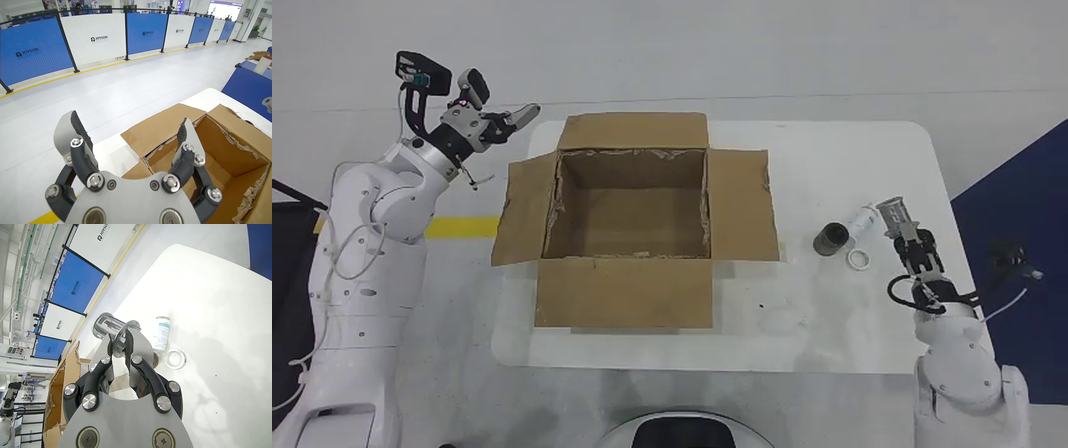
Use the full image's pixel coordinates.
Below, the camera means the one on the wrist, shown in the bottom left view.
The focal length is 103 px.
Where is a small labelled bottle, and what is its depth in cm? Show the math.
Pixel: (162, 333)
Edge pixels: (160, 350), (163, 316)
Span in the image = √((163 − 160)² + (350 − 316)²) = 34 px
True span ≈ 9.1 cm
Depth = focal length × true span / span in the image = 103 × 9.1 / 34 = 27.6 cm
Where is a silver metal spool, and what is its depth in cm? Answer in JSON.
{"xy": [105, 325], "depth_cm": 15.9}
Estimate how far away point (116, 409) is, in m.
0.060
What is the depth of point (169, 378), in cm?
25.0
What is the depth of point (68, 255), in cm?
213.1
